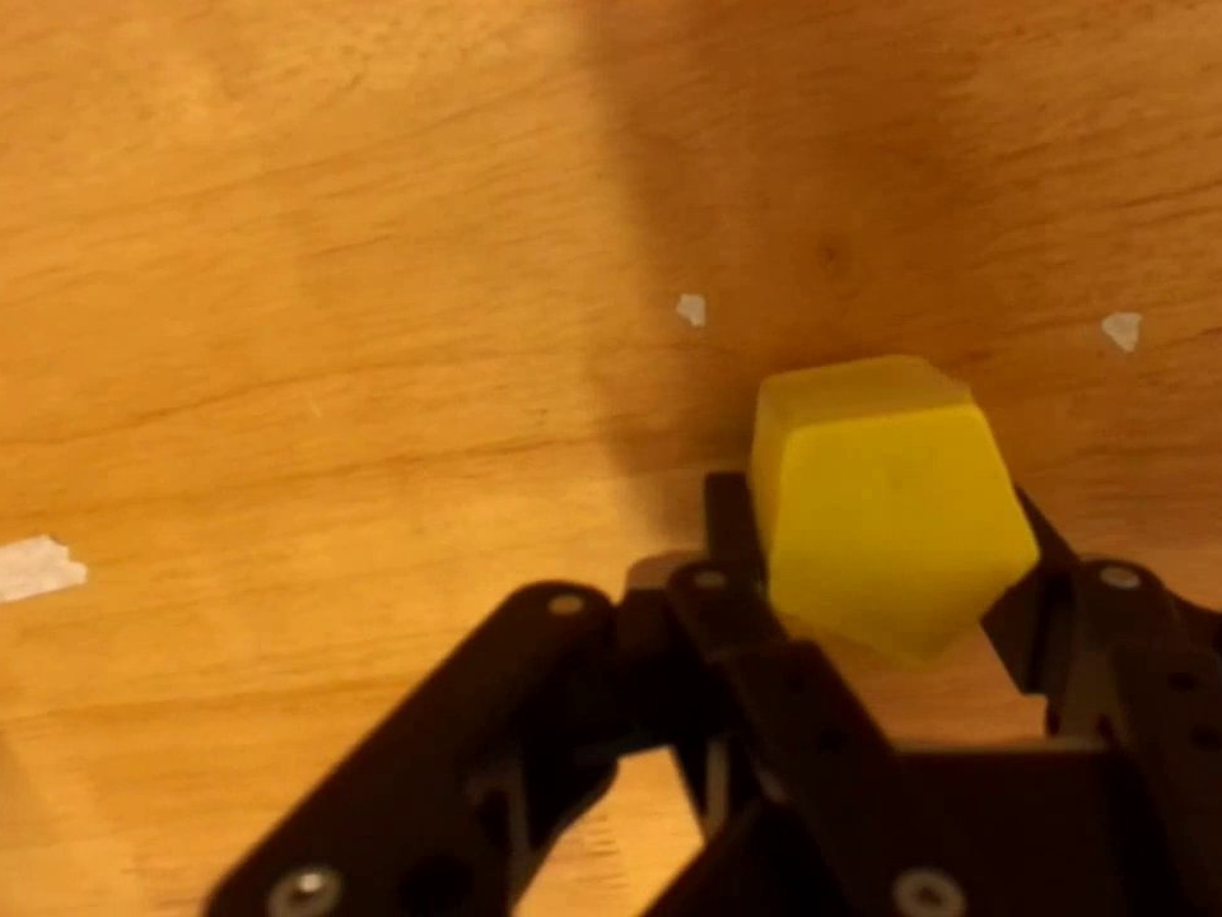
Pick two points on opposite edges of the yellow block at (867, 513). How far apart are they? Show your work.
True size ≈ 3.7 cm
Edges: (758, 532), (1013, 489)
Size in the image = √((1013 - 758)² + (532 - 489)²) = 259 px
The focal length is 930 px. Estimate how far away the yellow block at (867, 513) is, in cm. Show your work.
Distance from the camera = focal length · true size / size in the image = 930 · 3.7 / 259 = 13.3 cm
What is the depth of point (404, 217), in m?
0.17
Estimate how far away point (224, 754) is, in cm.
22.5
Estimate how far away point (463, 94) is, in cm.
16.4
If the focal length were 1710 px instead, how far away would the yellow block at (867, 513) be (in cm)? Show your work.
Distance from the camera = focal length · true size / size in the image = 1710 · 3.7 / 259 = 24.4 cm
